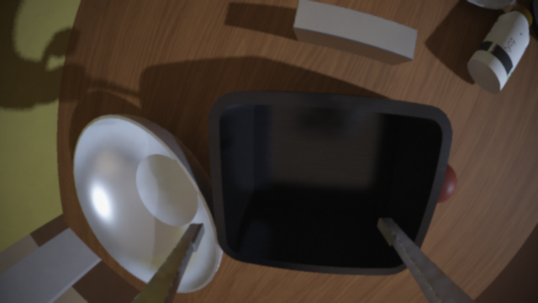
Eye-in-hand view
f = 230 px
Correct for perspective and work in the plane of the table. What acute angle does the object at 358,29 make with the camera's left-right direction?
11 deg
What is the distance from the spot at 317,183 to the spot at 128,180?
25.5 cm
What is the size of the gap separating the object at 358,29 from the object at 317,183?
3.3 cm
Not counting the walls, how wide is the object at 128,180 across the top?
21.7 cm
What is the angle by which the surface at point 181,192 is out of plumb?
90 deg
